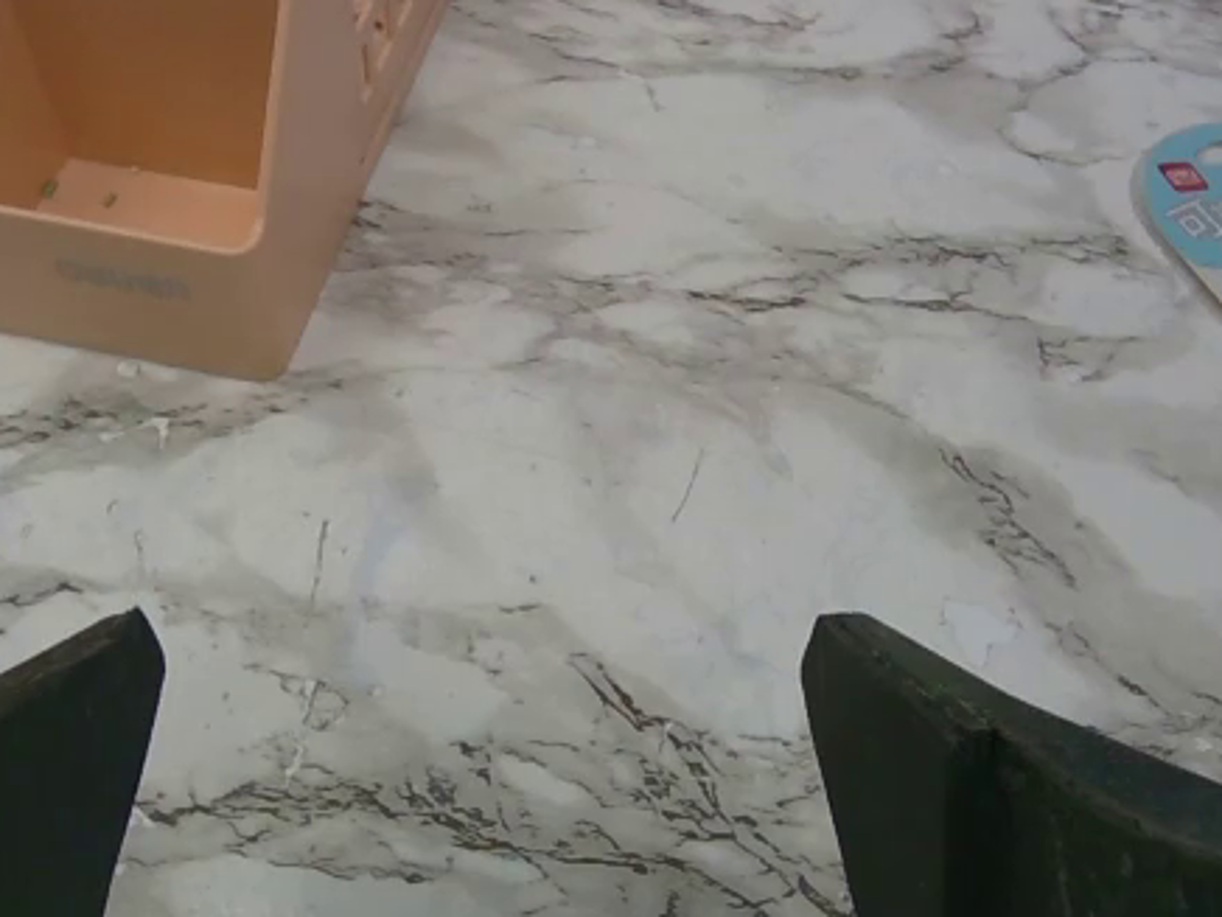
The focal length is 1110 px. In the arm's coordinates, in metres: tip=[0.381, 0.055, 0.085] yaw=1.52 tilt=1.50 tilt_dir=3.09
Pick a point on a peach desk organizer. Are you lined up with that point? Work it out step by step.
Peach desk organizer: at (15, 79)
Spot straight below the gripper: (476, 819)
Error right in the picture: about -0.115 m
Error up in the picture: about 0.166 m
Picture right, in the arm's axes = (cos(yaw), sin(yaw)) = (cos(1.52), sin(1.52)) = (0.051, 0.999)
Picture up, in the arm's axes = (-sin(yaw), cos(yaw)) = (-0.999, 0.051)
Move = error right * picture right + error up * picture up = -0.115 * (0.051, 0.999) + 0.166 * (-0.999, 0.051) = (-0.172, -0.106) m
New position = tip + move = (0.381, 0.055) + (-0.172, -0.106) = (0.209, -0.051) m
Distance to move = sqrt((-0.172)^2 + (-0.106)^2) = 0.202 m
Lined up (within 0.02 m)? 0.202 >= 0.02, so no
